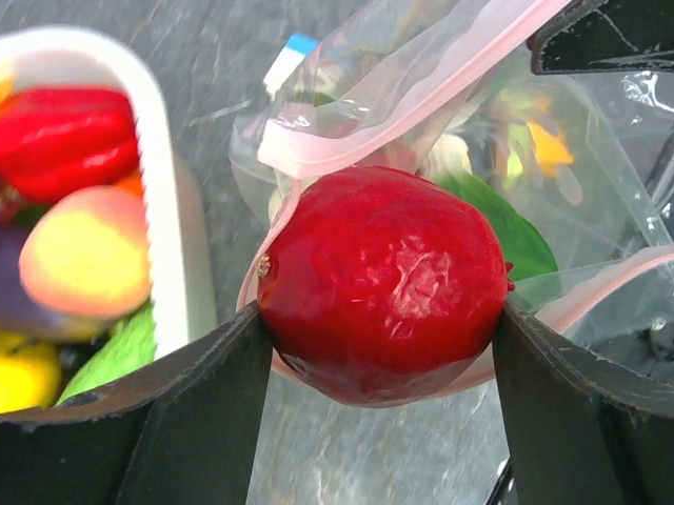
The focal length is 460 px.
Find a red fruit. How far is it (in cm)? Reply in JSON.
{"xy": [382, 283], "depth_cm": 11.0}
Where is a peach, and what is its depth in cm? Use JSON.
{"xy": [84, 253], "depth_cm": 24.9}
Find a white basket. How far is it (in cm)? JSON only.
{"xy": [54, 55], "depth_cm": 30.3}
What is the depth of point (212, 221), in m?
0.417
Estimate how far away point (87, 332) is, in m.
0.292
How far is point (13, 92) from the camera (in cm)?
31.1
